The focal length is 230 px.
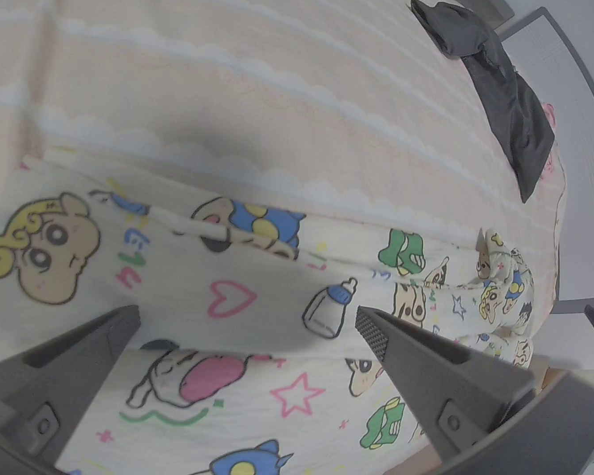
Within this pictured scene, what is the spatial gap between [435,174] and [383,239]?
0.119 meters

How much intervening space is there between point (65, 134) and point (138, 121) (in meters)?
0.043

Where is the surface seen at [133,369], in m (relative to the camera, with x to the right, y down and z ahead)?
(-0.059, 0.054, 0.069)

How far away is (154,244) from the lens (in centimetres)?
8.0

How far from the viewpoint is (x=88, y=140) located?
8.0cm

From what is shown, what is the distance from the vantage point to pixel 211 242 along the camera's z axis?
94mm

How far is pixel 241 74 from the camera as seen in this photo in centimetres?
12.5

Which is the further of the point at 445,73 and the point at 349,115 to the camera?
the point at 445,73

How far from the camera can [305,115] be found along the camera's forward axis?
5.81 inches

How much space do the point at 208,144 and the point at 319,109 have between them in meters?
0.089

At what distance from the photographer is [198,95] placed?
0.111m

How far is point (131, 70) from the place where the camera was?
0.090 metres

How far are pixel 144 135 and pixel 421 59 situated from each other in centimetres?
37.2

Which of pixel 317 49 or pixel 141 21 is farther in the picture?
pixel 317 49

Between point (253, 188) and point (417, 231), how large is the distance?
150mm

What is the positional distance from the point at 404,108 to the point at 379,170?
0.317 ft

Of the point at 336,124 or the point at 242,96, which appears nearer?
the point at 242,96

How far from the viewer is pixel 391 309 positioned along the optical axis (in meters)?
0.140

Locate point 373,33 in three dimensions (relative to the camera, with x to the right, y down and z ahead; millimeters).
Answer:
(107, -238, 210)

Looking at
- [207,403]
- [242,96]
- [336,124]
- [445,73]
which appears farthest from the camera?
[445,73]

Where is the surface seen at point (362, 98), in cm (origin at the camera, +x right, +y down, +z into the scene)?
(6.2, -11.8, 17.9)

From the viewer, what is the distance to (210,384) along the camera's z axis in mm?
86

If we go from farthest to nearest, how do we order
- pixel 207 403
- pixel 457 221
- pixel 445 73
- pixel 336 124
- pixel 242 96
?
pixel 445 73 → pixel 457 221 → pixel 336 124 → pixel 242 96 → pixel 207 403
